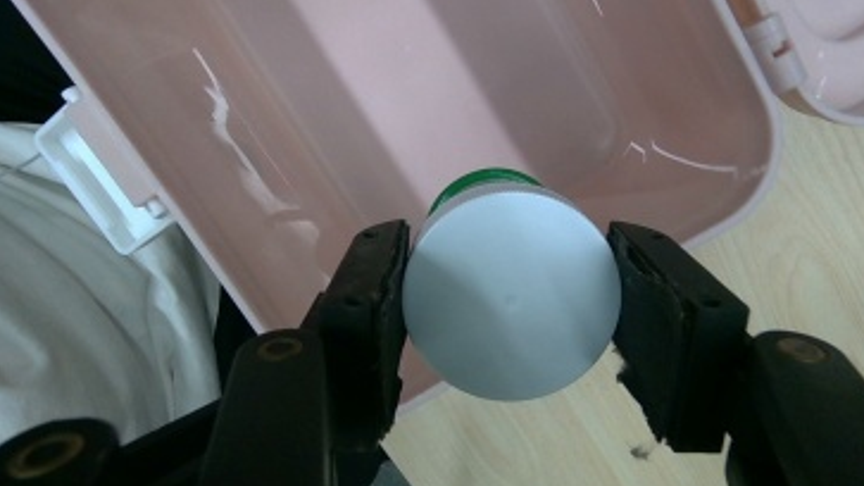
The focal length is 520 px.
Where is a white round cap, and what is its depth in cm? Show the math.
Pixel: (512, 275)
Edges: (511, 184), (511, 399)
Size in the image = 399 − 184 = 215 px
Real size ≈ 3.8 cm
Distance = focal length × real size ÷ size in the image = 520 × 3.8 ÷ 215 = 9.2 cm
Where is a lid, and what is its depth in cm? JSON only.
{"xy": [848, 8], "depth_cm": 16.3}
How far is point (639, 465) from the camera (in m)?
0.304
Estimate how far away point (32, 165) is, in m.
0.284
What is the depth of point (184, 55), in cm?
25.5
